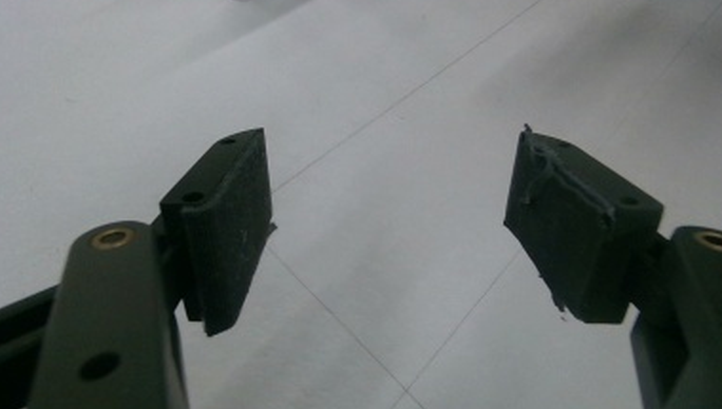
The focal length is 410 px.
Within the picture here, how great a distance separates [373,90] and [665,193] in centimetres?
15.6

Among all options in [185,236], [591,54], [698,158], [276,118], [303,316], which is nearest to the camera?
[185,236]

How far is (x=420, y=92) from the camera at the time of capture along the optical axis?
216 millimetres

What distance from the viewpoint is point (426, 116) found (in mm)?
208

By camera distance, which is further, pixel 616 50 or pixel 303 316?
pixel 616 50

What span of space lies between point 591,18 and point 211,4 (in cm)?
24.5

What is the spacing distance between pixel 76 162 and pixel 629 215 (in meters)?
0.191

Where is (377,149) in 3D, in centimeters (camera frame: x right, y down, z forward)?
(0.8, -2.6, 19.3)

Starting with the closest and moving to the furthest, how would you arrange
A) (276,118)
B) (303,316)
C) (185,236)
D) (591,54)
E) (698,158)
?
1. (185,236)
2. (303,316)
3. (276,118)
4. (698,158)
5. (591,54)

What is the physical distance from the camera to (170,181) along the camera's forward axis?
0.169m

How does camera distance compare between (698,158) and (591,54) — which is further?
(591,54)

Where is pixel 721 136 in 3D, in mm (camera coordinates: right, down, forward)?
(204, -39, 231)

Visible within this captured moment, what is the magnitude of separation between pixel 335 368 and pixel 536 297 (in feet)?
0.278

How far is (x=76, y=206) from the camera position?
158mm

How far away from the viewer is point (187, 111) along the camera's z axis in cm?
18.9

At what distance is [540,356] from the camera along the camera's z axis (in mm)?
153

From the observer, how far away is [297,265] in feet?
0.520

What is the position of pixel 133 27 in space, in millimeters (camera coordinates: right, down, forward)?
(-119, -93, 212)

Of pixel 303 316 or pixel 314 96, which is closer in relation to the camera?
pixel 303 316

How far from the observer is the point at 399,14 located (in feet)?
0.815

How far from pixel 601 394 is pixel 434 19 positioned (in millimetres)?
212

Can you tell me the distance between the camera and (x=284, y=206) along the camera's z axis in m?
0.171

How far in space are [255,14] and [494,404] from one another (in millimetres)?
224
